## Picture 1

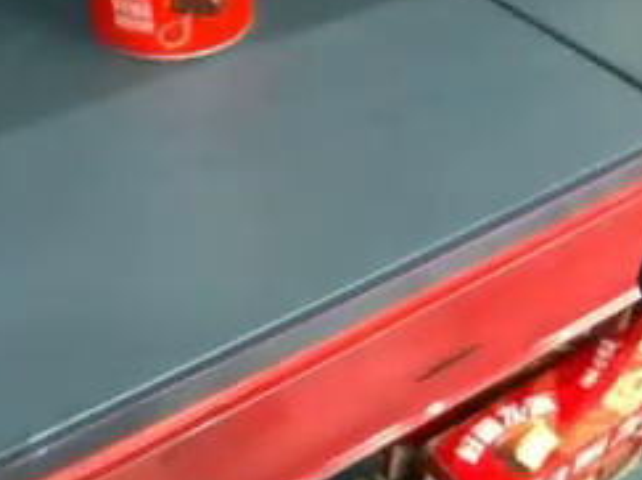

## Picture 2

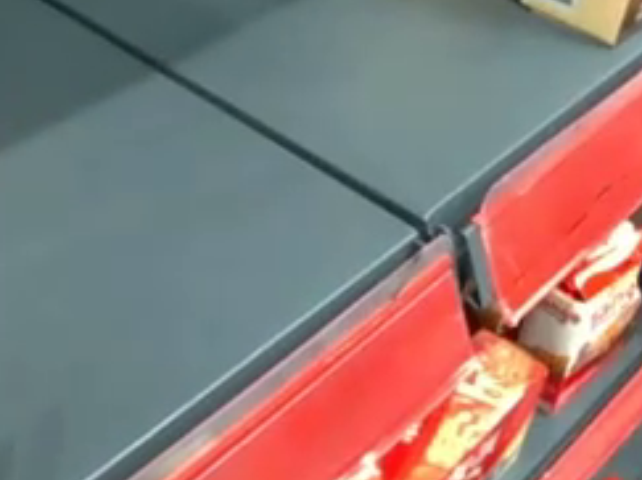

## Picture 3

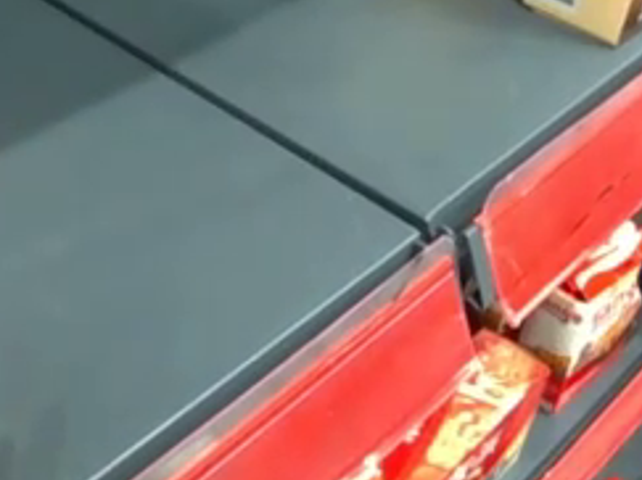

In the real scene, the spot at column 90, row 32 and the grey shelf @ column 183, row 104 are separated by 6.0 cm, point to point.
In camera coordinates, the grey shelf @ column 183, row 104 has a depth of 30.5 cm.
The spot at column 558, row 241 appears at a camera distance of 31.2 cm.
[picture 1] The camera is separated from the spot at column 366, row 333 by 25.0 cm.
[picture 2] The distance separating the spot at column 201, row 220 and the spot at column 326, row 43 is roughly 10.6 cm.
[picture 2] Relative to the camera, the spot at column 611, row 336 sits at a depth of 71.0 cm.
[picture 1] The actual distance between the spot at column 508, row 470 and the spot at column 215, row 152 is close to 35.2 cm.
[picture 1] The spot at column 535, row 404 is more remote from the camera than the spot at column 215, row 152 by 29.6 cm.
